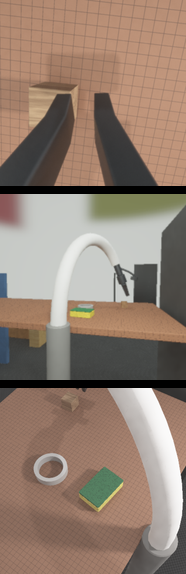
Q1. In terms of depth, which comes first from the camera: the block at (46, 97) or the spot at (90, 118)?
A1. It looks like the block at (46, 97) is nearer.

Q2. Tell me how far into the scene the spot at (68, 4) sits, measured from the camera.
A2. Depth: 172 mm.

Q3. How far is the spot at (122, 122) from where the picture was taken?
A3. The depth is 194 mm.

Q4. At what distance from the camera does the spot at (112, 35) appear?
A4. That's 174 mm.

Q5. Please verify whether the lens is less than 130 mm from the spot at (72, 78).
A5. no

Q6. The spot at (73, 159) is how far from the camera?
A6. The depth is 211 mm.

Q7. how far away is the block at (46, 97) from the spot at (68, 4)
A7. Close to 107 mm.

